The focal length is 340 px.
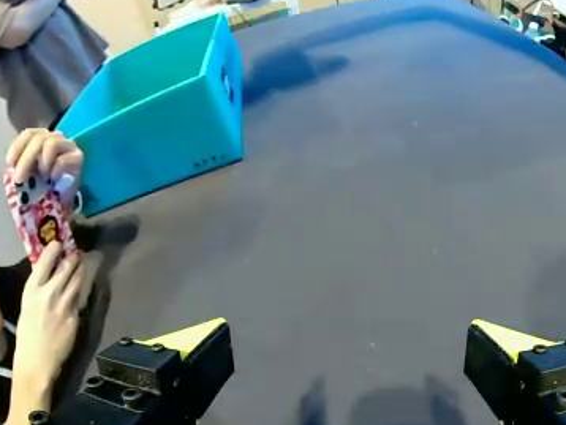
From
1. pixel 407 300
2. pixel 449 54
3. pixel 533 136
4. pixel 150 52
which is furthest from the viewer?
pixel 150 52

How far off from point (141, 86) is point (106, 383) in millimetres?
786

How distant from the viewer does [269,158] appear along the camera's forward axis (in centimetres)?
45.4

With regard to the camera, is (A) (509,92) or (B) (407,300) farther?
(A) (509,92)

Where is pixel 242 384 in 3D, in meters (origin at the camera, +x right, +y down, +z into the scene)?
(-0.042, 0.152, 0.270)

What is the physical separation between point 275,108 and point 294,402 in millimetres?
441

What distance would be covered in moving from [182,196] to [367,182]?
10.00 inches

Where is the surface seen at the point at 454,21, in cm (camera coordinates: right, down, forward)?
(39.3, -46.7, 63.2)

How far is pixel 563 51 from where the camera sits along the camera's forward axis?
848mm

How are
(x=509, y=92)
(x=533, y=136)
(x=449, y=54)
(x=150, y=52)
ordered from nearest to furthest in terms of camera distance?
(x=533, y=136), (x=509, y=92), (x=449, y=54), (x=150, y=52)

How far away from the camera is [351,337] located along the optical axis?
0.883 feet

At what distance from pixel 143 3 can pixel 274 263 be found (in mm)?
2638

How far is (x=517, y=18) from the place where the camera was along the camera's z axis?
94.8 centimetres

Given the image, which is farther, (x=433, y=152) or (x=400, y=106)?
(x=400, y=106)

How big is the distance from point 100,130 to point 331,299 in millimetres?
359

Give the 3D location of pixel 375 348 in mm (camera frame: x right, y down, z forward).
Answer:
(73, 115, 257)

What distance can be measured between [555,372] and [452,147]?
1.227ft

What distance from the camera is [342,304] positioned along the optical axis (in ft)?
0.958

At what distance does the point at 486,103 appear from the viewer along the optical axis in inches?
16.09

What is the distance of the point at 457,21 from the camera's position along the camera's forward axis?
0.627 meters

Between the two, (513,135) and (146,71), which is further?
(146,71)

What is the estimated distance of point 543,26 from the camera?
2.771ft

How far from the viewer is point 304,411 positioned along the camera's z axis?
0.786 feet
